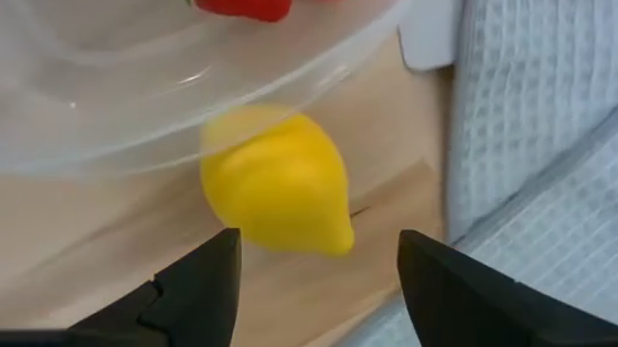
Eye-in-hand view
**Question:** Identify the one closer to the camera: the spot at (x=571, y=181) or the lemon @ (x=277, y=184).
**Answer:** the lemon @ (x=277, y=184)

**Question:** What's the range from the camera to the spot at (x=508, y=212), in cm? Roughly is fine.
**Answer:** around 17 centimetres

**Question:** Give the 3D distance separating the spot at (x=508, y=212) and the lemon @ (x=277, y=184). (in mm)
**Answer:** around 101 millimetres

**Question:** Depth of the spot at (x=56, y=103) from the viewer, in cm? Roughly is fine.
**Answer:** around 14 centimetres

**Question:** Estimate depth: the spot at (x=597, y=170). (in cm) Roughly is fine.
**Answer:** around 17 centimetres

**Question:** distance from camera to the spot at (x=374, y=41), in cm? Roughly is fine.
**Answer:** around 15 centimetres

